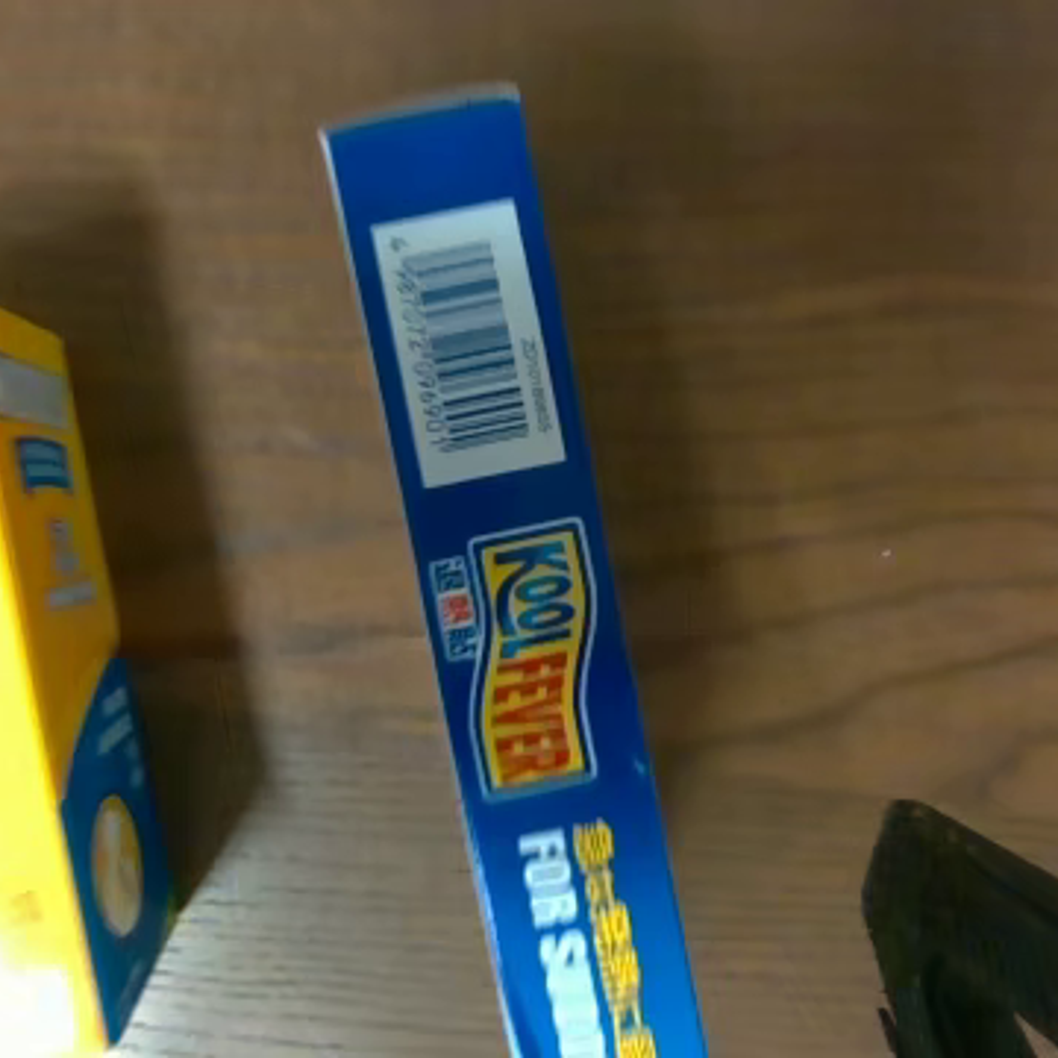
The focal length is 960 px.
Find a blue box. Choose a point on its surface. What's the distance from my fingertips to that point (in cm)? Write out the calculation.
Where the fingertips would meet: at (392, 875), depth ≈ 9.5 cm
Blue box: at (433, 166), depth ≈ 12.2 cm
Ahead = object depth − fingertip depth = 12.2 − 9.5 = 2.7 cm
Right of the fingertips ≈ 0.5 cm
Down from the fingertips ≈ -8.1 cm
Total distance = √(ahead² + right² + down²) = √(2.7² + 0.5² + (-8.1)²) = 8.6 cm
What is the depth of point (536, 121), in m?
0.22
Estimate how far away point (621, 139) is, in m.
0.22
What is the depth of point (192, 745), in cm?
22.5
